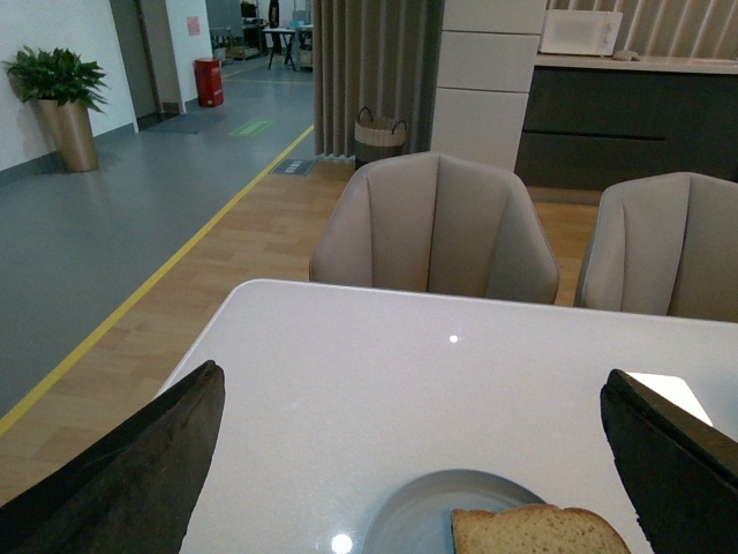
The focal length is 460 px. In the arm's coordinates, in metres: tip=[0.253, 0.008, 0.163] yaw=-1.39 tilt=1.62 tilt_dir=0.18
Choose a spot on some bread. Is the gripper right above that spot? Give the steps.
Bread: pixel (536, 528)
Going straight down, the gripper lands: below the picture
Gap right in the picture ~ 0.145 m
Gap up in the picture ~ 0.169 m
Picture right, in the arm's axes = (cos(yaw), sin(yaw)) = (cos(-1.39), sin(-1.39)) = (0.180, -0.984)
Picture up, in the arm's axes = (-sin(yaw), cos(yaw)) = (0.984, 0.180)
Move = gap right * picture right + gap up * picture up = 0.145 * (0.180, -0.984) + 0.169 * (0.984, 0.180) = (0.192, -0.112) m
New position = tip + move = (0.253, 0.008) + (0.192, -0.112) = (0.445, -0.104) m
Length of the move = sqrt(0.192**2 + (-0.112)**2) = 0.222 m
Lined up (within 0.02 m)? 0.222 >= 0.02, so no
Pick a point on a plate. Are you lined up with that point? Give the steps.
Plate: pixel (411, 524)
Going straight down, the gripper lands: below the picture
Gap right in the picture ~ 0.041 m
Gap up in the picture ~ 0.193 m
Picture right, in the arm's axes = (cos(yaw), sin(yaw)) = (cos(-1.39), sin(-1.39)) = (0.180, -0.984)
Picture up, in the arm's axes = (-sin(yaw), cos(yaw)) = (0.984, 0.180)
Move = gap right * picture right + gap up * picture up = 0.041 * (0.180, -0.984) + 0.193 * (0.984, 0.180) = (0.197, -0.006) m
New position = tip + move = (0.253, 0.008) + (0.197, -0.006) = (0.450, 0.002) m
Length of the move = sqrt(0.197**2 + (-0.006)**2) = 0.197 m
Lined up (within 0.02 m)? 0.197 >= 0.02, so no
